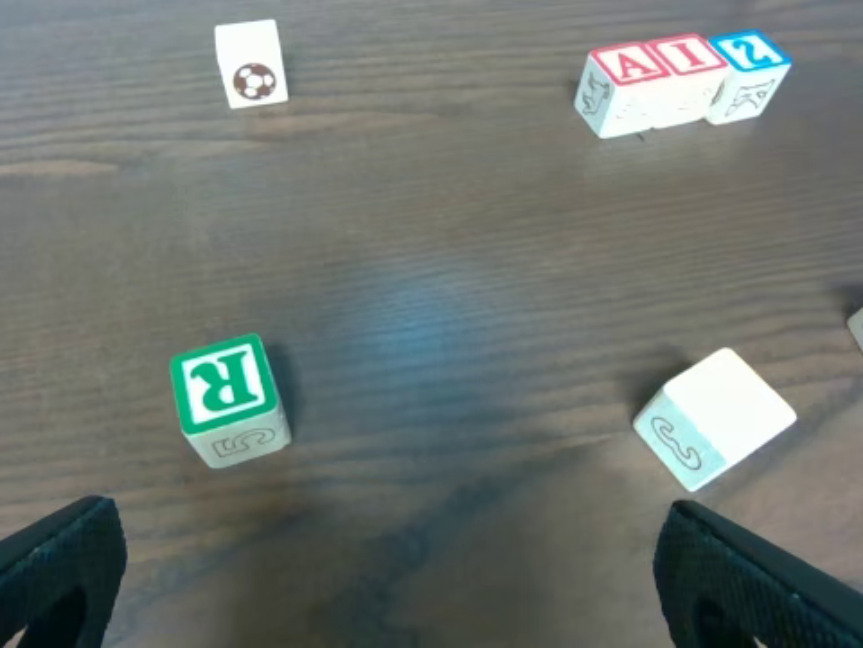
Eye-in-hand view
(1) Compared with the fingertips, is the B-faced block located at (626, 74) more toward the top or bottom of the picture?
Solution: top
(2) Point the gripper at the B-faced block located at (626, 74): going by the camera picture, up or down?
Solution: up
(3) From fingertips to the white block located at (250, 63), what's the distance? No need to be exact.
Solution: 255 millimetres
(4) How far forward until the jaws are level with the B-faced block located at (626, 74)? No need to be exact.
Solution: 223 millimetres
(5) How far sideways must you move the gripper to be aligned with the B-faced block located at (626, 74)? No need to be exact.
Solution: right: 112 millimetres
